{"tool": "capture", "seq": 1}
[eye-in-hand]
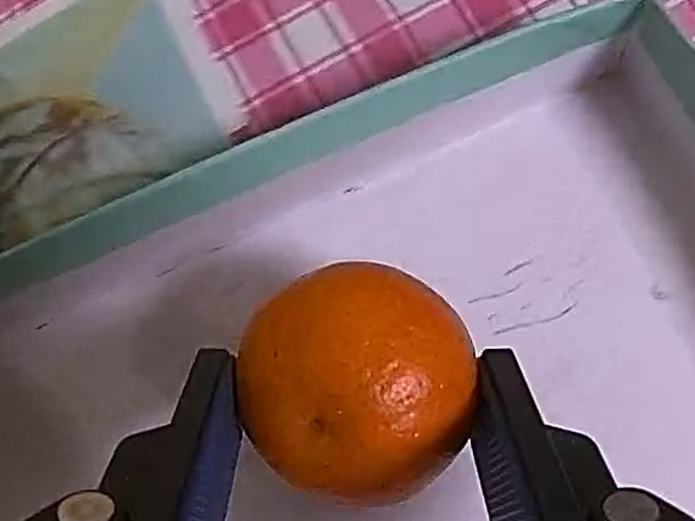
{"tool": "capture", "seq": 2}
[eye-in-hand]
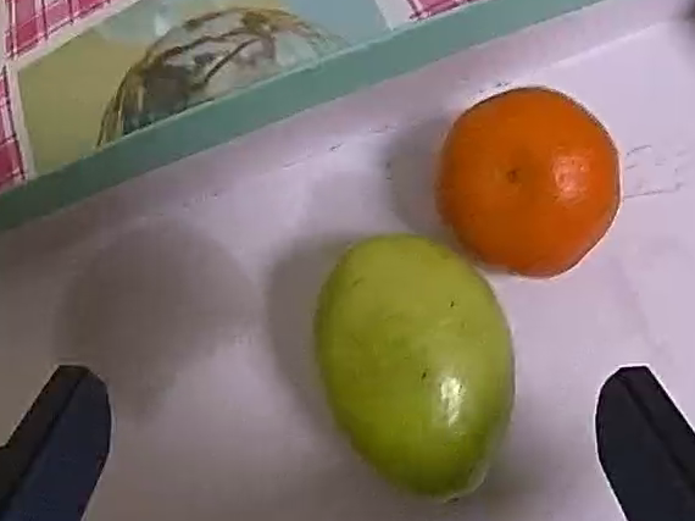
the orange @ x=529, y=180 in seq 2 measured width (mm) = 38
